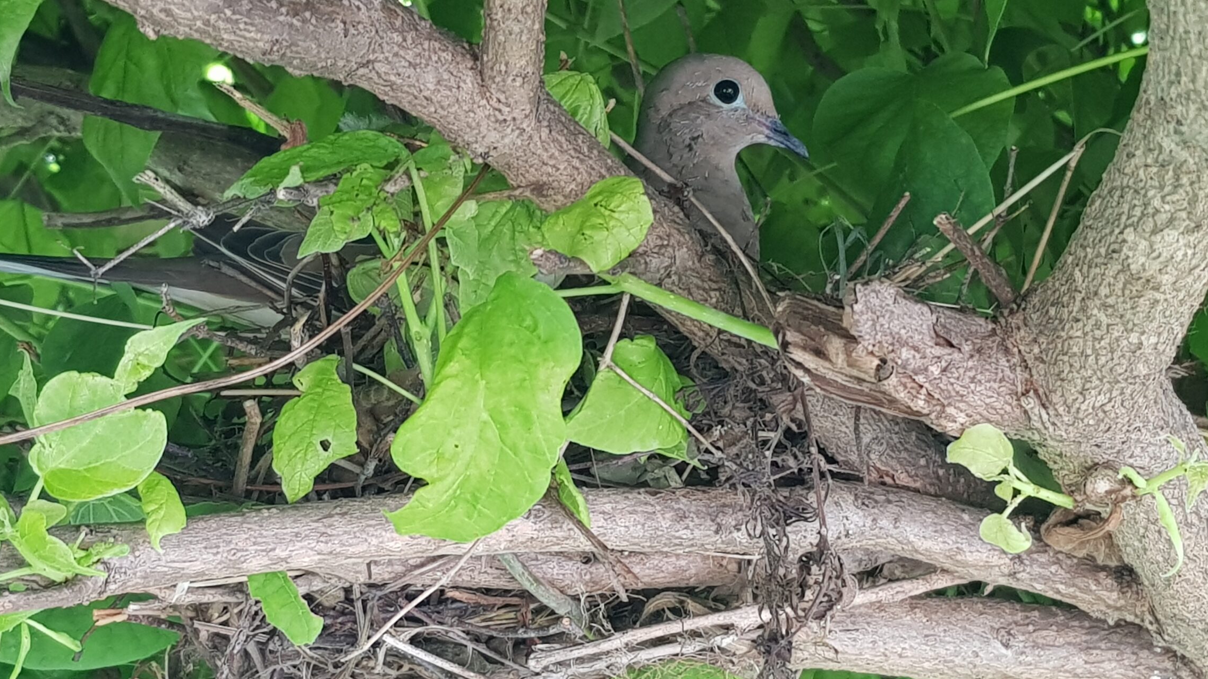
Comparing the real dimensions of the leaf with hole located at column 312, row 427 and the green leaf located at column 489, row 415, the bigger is the green leaf.
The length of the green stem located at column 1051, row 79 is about 2.1 in.
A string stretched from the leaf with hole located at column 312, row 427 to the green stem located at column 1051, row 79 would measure 8.2 in.
